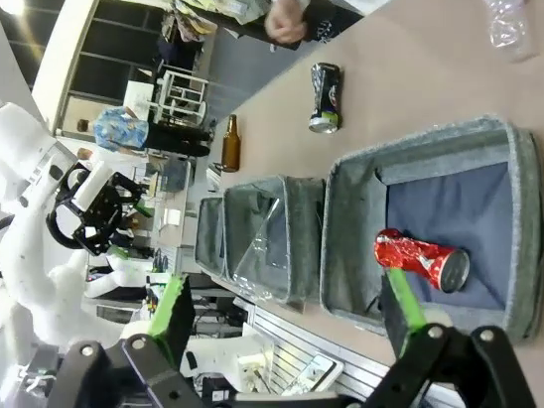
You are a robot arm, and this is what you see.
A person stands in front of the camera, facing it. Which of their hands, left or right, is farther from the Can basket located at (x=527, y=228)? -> right
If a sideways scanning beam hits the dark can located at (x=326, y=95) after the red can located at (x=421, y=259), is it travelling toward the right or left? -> left
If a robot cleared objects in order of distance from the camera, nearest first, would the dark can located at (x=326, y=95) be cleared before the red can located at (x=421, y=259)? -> no
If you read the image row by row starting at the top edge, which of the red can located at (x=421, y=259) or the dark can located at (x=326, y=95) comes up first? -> the dark can
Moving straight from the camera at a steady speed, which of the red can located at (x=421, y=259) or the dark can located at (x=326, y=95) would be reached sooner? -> the red can
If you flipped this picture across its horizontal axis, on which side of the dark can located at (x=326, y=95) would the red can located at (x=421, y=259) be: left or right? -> right
